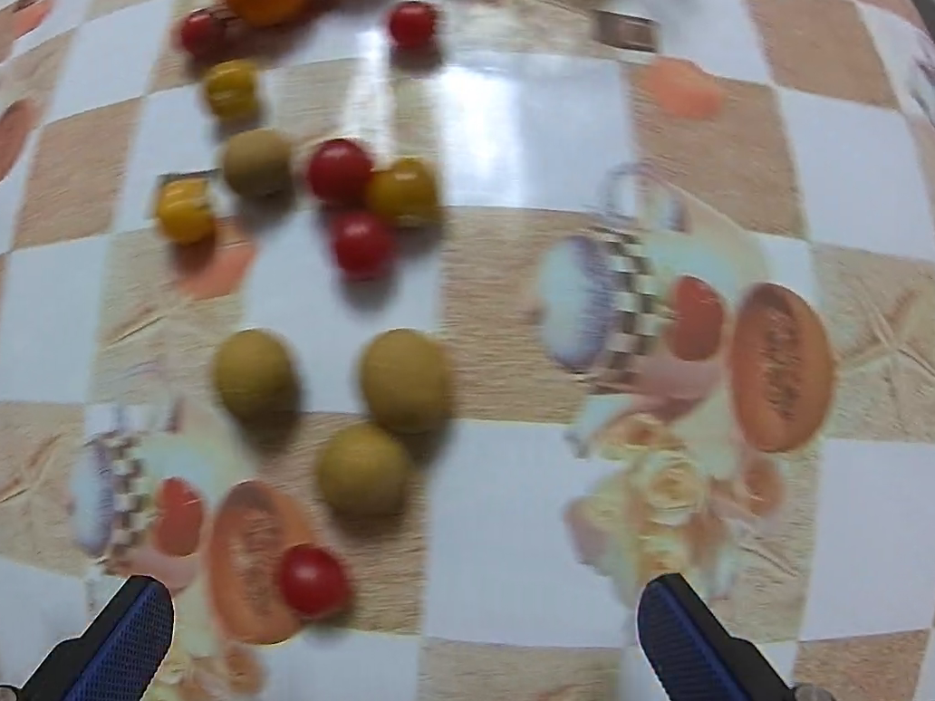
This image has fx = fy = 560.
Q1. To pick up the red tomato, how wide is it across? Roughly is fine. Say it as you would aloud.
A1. twenty-one millimetres

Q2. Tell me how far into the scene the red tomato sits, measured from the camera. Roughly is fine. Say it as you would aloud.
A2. one hundred fifty millimetres

